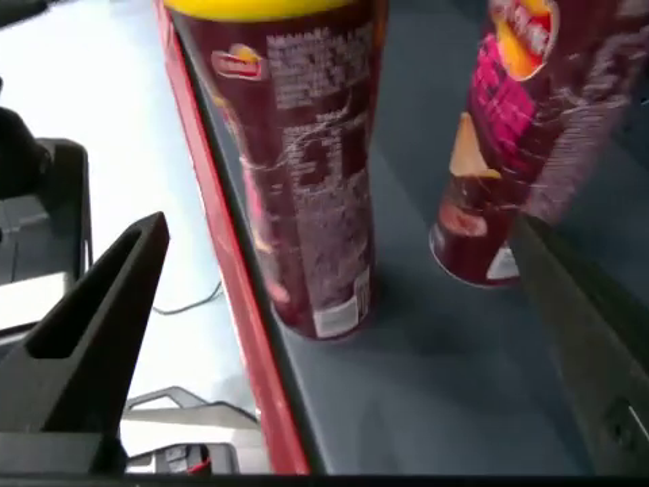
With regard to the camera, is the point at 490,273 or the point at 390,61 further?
the point at 390,61

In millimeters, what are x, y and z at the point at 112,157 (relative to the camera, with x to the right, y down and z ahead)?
(-791, -321, 1608)

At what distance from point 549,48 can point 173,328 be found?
130.6 cm

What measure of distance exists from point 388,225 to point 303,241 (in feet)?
0.426

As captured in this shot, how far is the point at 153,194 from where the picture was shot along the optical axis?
59.04 inches

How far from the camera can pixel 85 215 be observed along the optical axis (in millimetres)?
490

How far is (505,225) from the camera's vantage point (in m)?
0.231

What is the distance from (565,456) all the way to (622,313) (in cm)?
19.1

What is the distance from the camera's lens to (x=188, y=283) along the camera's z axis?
131.6cm

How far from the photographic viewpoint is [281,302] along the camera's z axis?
0.836 ft

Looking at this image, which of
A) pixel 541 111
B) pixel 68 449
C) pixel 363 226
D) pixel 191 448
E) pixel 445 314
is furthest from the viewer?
pixel 191 448

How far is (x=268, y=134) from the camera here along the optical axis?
0.518 feet

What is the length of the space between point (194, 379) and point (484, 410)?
3.626 feet

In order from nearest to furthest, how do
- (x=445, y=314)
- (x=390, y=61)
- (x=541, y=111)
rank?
(x=541, y=111), (x=445, y=314), (x=390, y=61)

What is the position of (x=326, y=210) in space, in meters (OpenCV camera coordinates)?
(0.001, -0.015, 0.194)

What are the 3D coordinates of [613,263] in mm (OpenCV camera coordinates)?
(187, 13, 296)

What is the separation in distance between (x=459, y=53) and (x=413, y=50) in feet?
0.144

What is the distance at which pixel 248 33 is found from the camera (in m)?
0.126

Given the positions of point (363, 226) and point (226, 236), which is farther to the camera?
point (226, 236)

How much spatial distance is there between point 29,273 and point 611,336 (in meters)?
0.488

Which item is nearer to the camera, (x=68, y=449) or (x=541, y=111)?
(x=68, y=449)

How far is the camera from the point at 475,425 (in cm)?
24.9

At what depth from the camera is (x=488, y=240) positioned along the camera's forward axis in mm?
246
